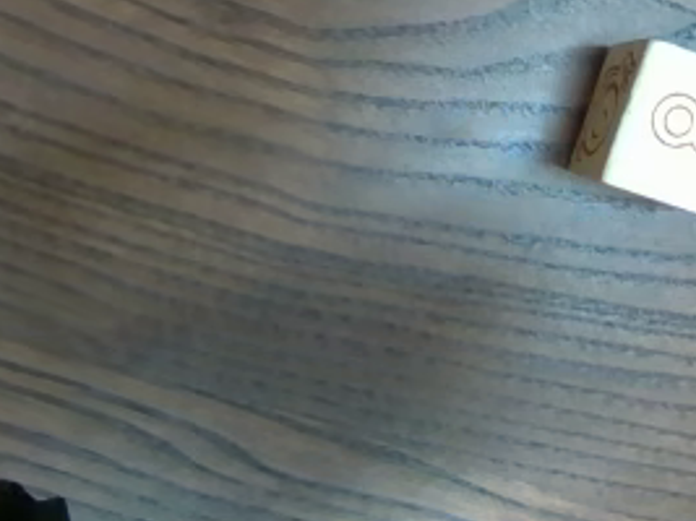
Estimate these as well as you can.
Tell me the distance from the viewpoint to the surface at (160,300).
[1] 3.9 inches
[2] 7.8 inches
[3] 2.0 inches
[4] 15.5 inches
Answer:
[2]
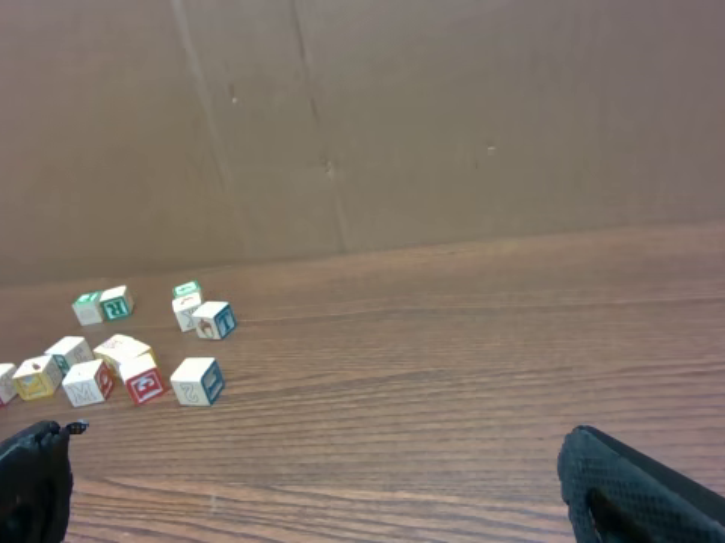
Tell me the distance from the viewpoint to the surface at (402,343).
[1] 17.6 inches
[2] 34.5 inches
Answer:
[1]
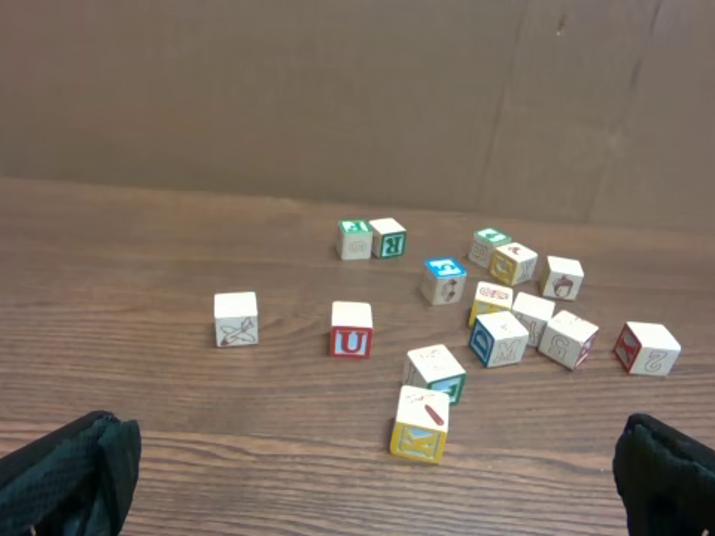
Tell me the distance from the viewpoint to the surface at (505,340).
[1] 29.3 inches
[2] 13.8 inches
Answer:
[2]
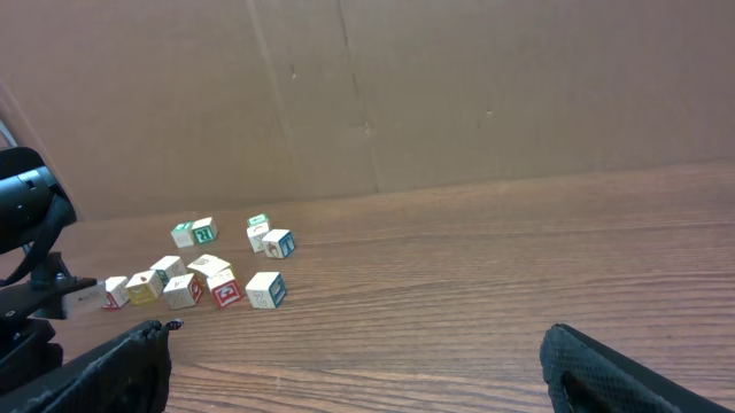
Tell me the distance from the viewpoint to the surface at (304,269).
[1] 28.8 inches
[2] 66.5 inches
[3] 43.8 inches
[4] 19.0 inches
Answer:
[4]
